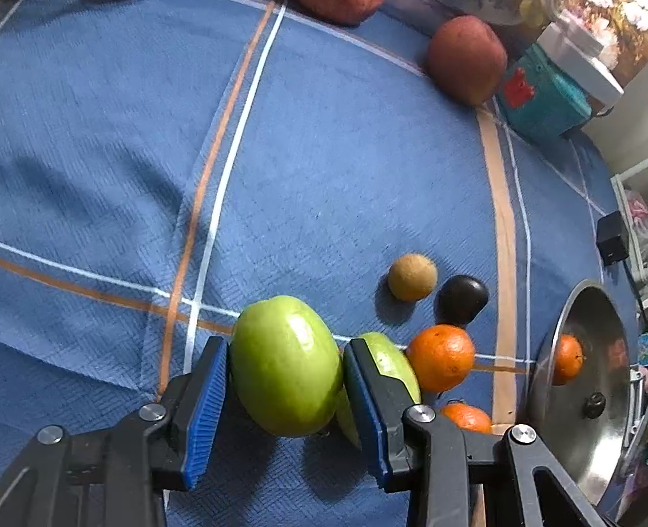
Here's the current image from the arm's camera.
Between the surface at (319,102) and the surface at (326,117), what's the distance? 12mm.
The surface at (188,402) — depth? 79mm.
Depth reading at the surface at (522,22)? 267mm.
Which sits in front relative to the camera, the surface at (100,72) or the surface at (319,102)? The surface at (100,72).
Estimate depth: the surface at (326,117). 203mm.
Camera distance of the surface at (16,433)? 91mm.
